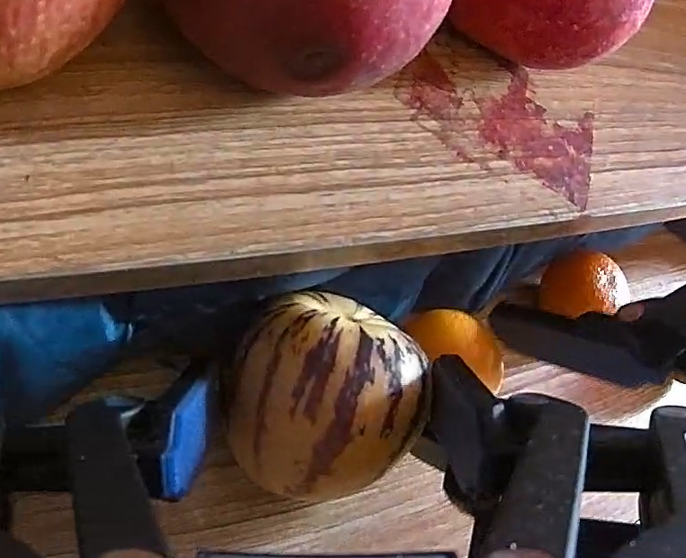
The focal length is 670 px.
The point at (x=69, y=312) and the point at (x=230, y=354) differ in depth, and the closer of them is the point at (x=69, y=312).
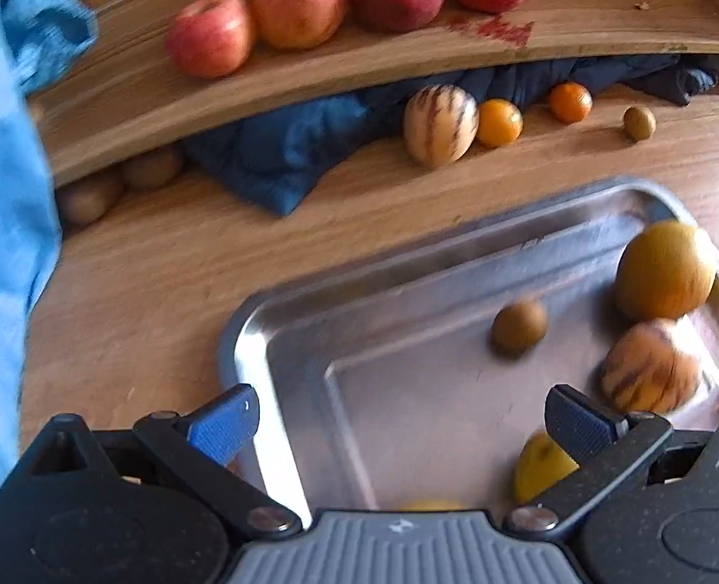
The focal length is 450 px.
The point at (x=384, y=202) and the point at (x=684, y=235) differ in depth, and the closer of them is the point at (x=684, y=235).
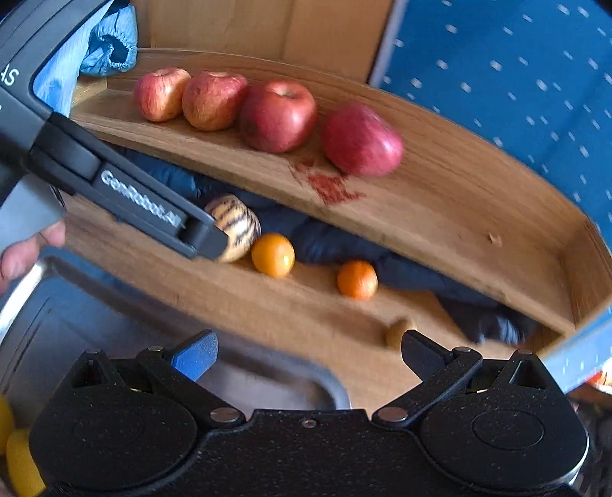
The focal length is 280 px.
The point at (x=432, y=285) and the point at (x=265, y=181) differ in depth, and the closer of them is the point at (x=265, y=181).
